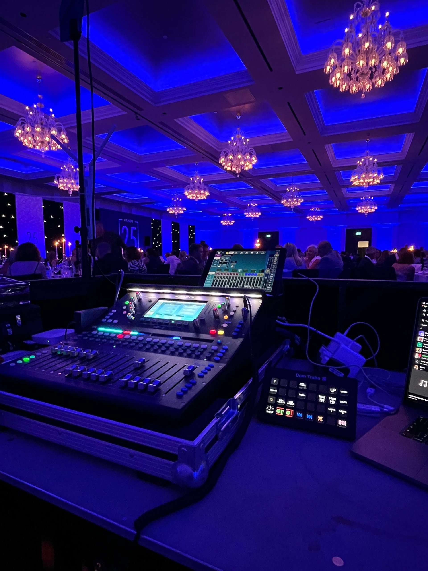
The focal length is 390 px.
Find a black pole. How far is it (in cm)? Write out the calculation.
Pixel: (81, 165)
Endpoints: (74, 19), (85, 277)
Span in pixels = √((85 − 74)² + (277 − 19)²) = 258 px
True span ≈ 134.1 cm
Distance from the camera = focal length × true span ÷ span in pixels = 390 × 134.1 ÷ 258 = 202.7 cm
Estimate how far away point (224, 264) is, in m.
2.16
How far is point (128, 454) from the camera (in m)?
1.38
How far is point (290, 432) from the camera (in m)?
1.56
